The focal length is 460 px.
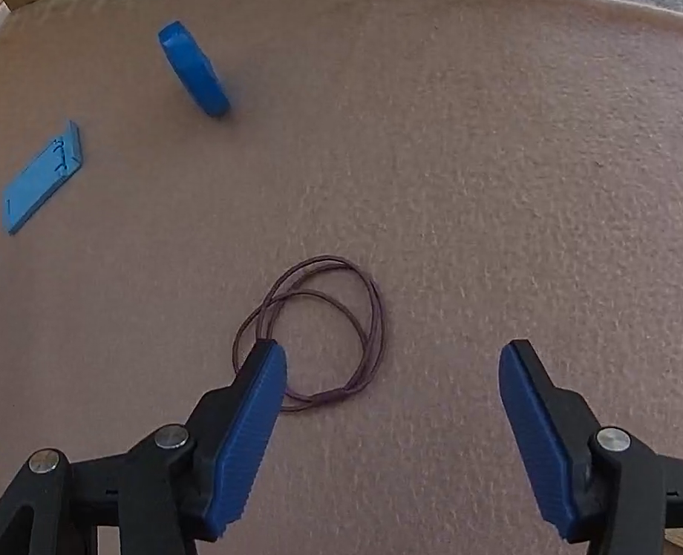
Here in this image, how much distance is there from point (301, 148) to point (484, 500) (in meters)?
0.154

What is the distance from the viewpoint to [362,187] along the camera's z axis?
17.5 centimetres

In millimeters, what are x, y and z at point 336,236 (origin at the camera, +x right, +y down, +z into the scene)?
(-2, -16, 174)

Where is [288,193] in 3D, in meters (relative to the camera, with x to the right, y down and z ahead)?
(-0.022, -0.034, 0.184)

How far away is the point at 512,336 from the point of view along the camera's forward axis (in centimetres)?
14.6

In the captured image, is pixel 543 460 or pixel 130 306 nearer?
pixel 543 460

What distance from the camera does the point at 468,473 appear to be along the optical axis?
14.0 centimetres

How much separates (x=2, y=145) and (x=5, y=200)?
2.88 inches

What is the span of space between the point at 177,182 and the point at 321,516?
0.157m

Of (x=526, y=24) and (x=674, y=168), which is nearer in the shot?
(x=674, y=168)

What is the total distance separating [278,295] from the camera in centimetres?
17.1

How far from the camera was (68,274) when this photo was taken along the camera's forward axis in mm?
214

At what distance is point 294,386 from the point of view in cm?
16.5

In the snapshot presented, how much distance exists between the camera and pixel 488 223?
6.20 inches

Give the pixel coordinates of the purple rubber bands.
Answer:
[315, 332]

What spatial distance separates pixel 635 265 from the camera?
0.451 ft

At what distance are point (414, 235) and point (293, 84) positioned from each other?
0.096 meters

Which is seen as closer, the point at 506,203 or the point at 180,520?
the point at 180,520
